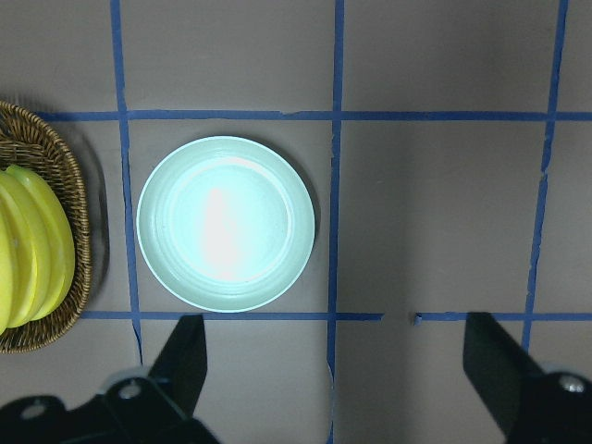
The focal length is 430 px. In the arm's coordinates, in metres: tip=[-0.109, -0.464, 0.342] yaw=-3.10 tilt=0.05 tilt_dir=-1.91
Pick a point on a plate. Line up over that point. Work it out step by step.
Plate: at (225, 221)
Where the gripper would land: (314, 206)
Offset right in the picture ≈ -0.104 m
Offset up in the picture ≈ -0.016 m
Picture right, in the arm's axes = (cos(yaw), sin(yaw)) = (cos(-3.10), sin(-3.10)) = (-0.999, -0.042)
Picture up, in the arm's axes = (-sin(yaw), cos(yaw)) = (0.042, -0.999)
Move = offset right · picture right + offset up · picture up = -0.104 · (-0.999, -0.042) + (-0.016) · (0.042, -0.999) = (0.103, 0.020) m
New position = tip + move = (-0.109, -0.464) + (0.103, 0.020) = (-0.006, -0.444) m
Length of the move = √(0.103² + 0.020²) = 0.105 m
Lined up to begin with (within 0.02 m)? 0.105 ≥ 0.02, so no
